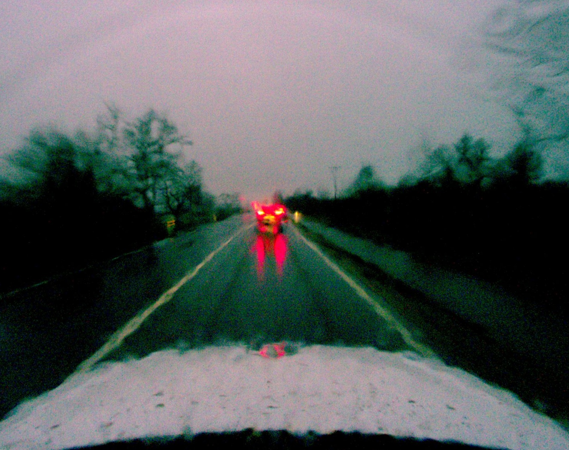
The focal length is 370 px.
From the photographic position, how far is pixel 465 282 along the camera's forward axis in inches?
322

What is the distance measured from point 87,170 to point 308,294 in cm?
1562

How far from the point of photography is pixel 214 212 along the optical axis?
42.0 metres

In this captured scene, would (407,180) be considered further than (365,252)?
Yes

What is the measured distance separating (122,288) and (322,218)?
35.0 metres

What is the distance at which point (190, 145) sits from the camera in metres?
27.1

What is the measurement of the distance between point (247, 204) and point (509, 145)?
12.9 metres

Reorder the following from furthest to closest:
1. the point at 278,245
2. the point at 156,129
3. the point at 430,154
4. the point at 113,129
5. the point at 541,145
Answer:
the point at 156,129 → the point at 113,129 → the point at 278,245 → the point at 430,154 → the point at 541,145

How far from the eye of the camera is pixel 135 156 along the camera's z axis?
80.7 ft

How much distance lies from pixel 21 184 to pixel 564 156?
21092mm

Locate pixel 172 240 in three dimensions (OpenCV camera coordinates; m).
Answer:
(-7.04, 0.98, 23.14)

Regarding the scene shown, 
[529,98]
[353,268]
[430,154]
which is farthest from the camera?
[430,154]

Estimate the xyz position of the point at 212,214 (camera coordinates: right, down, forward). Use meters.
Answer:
(-8.21, -1.16, 42.03)

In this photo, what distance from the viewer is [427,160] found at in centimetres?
1548

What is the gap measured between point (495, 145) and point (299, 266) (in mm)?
10003

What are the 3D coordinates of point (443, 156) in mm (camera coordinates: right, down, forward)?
(6511, -2783, 15565)

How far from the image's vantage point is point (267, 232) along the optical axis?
21.5m

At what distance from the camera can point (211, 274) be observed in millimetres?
8357

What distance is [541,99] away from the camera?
13.6 meters

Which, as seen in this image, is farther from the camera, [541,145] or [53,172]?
[53,172]

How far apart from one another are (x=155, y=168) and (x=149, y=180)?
1789mm

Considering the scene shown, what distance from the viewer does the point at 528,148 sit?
1375 cm

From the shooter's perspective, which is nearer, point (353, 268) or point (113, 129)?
point (353, 268)
